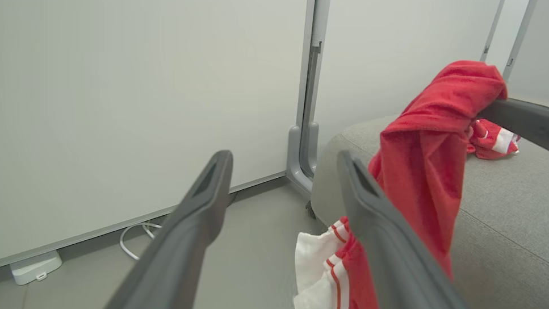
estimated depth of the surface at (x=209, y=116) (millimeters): 719
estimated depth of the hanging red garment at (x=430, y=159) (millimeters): 165
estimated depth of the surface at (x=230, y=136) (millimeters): 779
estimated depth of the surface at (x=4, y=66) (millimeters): 477
